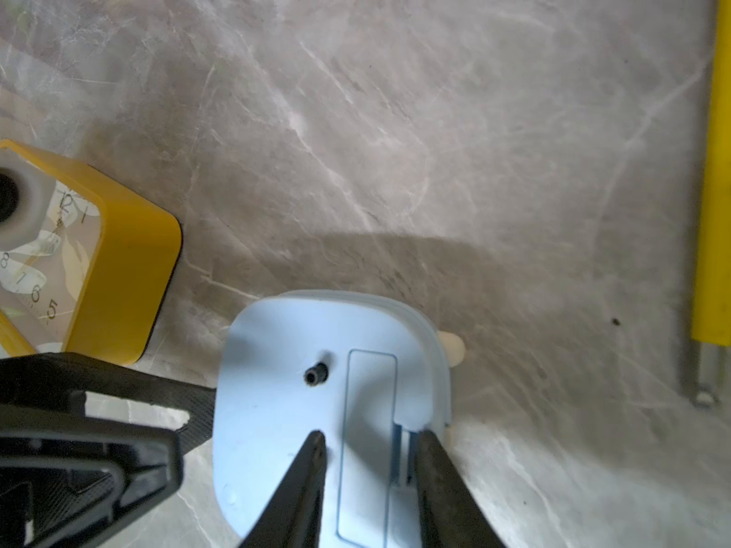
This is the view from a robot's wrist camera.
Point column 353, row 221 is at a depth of 6 in.
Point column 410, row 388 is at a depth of 4 in.
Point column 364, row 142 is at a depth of 6 in.
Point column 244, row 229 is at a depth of 7 in.
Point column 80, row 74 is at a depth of 10 in.
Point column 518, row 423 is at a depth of 5 in.
